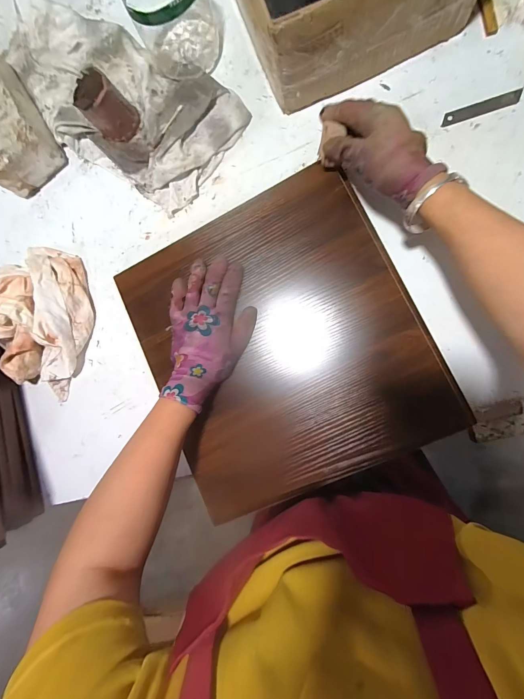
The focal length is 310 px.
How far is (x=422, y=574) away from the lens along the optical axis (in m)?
0.20

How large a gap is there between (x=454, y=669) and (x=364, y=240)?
1.209ft

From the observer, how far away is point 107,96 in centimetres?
39.9

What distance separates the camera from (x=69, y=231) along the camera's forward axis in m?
0.49

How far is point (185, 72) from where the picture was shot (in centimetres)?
44.1

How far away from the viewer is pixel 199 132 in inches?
16.89

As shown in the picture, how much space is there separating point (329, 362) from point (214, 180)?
0.31 m

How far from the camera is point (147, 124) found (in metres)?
0.44

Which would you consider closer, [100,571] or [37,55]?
[100,571]

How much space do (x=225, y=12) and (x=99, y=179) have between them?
0.31 metres

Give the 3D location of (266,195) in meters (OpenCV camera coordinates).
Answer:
(0.006, -0.209, 0.406)

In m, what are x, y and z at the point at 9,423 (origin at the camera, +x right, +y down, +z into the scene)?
(-0.396, 0.114, 0.497)

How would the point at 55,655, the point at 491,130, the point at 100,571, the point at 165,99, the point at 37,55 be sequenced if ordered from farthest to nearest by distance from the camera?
the point at 37,55, the point at 165,99, the point at 491,130, the point at 100,571, the point at 55,655

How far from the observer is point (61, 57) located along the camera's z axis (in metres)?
0.47

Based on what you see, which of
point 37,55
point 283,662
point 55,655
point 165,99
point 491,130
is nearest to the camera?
point 283,662

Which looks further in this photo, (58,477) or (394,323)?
(58,477)

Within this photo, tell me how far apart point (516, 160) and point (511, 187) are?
0.04 m

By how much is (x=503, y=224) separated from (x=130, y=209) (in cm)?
47.7

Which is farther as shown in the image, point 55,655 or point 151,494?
point 151,494

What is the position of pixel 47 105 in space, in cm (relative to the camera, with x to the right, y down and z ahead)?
(-34.7, -39.8, 49.0)

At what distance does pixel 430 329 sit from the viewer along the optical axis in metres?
0.39

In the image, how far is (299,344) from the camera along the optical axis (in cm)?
40.6

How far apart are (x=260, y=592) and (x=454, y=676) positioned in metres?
0.13
